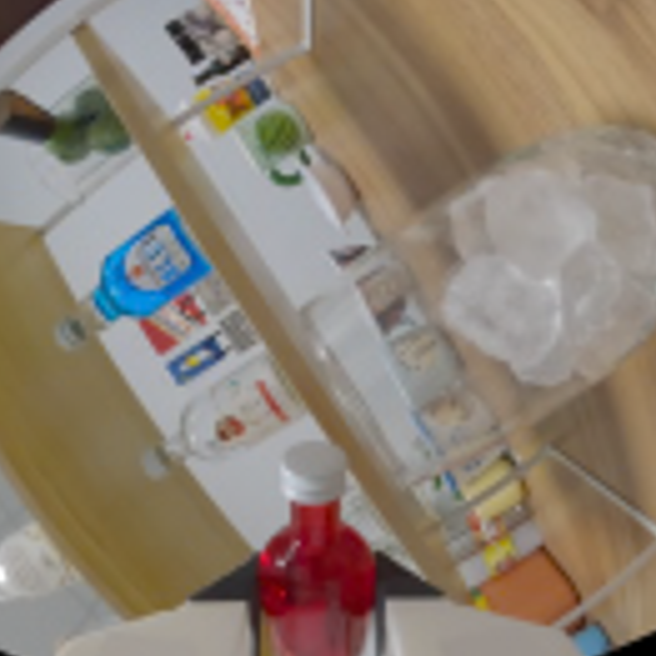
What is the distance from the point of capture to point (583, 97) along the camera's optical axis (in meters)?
0.129

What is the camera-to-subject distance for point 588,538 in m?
0.413

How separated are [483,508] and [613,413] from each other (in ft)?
1.440

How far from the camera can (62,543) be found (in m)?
0.188

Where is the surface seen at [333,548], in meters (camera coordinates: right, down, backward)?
(0.002, 0.058, -0.105)

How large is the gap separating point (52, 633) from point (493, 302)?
84.88 inches

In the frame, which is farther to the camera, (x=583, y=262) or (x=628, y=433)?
(x=628, y=433)

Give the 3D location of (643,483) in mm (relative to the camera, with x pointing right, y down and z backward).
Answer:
(226, 106, -234)

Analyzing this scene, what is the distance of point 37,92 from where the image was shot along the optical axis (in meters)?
1.805

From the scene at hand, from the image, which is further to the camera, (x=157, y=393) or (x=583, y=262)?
(x=157, y=393)

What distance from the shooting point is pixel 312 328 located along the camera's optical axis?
0.108 meters

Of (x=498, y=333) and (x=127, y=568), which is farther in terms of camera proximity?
(x=127, y=568)

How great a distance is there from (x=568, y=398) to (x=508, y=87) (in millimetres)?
145

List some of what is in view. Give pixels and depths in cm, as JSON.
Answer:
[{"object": "blue bottle", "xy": [147, 262], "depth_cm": 19.0}]

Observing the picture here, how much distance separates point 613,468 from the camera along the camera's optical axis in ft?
0.907

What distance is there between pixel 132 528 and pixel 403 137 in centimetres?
35.5

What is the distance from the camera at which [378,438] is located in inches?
3.93

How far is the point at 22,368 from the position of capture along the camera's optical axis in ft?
0.791
